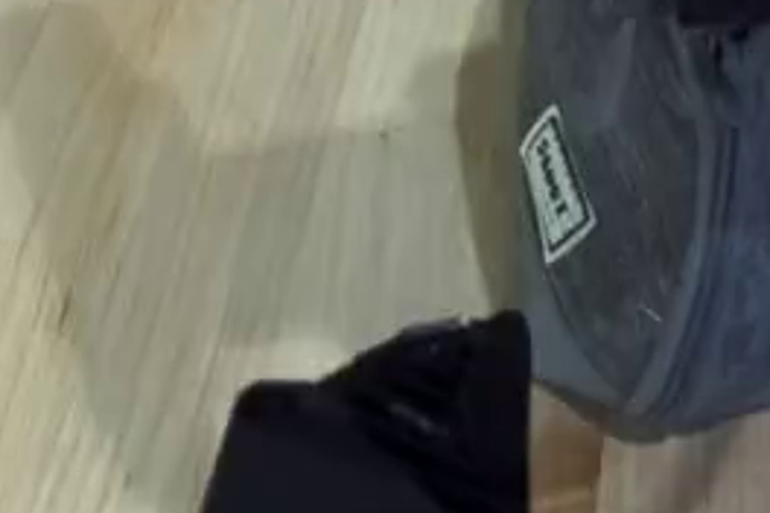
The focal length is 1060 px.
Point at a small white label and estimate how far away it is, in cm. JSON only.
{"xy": [564, 211], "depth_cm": 26.7}
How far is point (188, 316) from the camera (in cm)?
28.2
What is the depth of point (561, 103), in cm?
26.9
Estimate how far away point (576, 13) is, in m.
0.256
